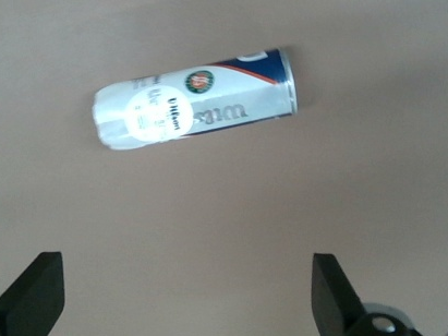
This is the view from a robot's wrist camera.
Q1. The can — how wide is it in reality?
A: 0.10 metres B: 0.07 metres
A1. B

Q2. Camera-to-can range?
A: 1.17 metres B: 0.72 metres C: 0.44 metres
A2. C

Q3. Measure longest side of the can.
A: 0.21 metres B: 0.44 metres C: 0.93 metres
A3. A

